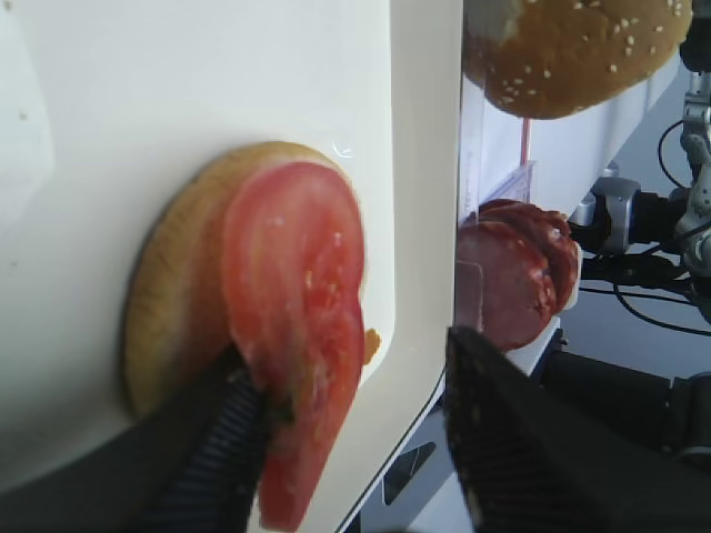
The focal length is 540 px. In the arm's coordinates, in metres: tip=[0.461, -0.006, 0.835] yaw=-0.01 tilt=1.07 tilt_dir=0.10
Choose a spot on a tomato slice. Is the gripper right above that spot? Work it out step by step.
Tomato slice: pixel (292, 252)
Spot straight below the gripper: (320, 355)
Error right in the image ≈ -0.007 m
Error up in the image ≈ 0.026 m
Image right, in the arm's axes = (cos(yaw), sin(yaw)) = (cos(-0.01), sin(-0.01)) = (1.000, -0.010)
Image up, in the arm's axes = (-sin(yaw), cos(yaw)) = (0.010, 1.000)
Move = error right * image right + error up * image up = -0.007 * (1.000, -0.010) + 0.026 * (0.010, 1.000) = (-0.007, 0.026) m
New position = tip + move = (0.461, -0.006) + (-0.007, 0.026) = (0.454, 0.020) m
Length of the move = sqrt((-0.007)^2 + 0.026^2) = 0.027 m
Lined up (within 0.02 m)? 0.027 >= 0.02, so no
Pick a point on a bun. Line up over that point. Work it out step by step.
Bun: pixel (544, 58)
Spot straight below the gripper: (320, 355)
Error right in the image ≈ 0.111 m
Error up in the image ≈ 0.068 m
Image right, in the arm's axes = (cos(yaw), sin(yaw)) = (cos(-0.01), sin(-0.01)) = (1.000, -0.010)
Image up, in the arm's axes = (-sin(yaw), cos(yaw)) = (0.010, 1.000)
Move = error right * image right + error up * image up = 0.111 * (1.000, -0.010) + 0.068 * (0.010, 1.000) = (0.112, 0.067) m
New position = tip + move = (0.461, -0.006) + (0.112, 0.067) = (0.573, 0.061) m
Length of the move = sqrt(0.112^2 + 0.067^2) = 0.131 m
Lined up already (within 0.02 m)? 0.131 >= 0.02, so no
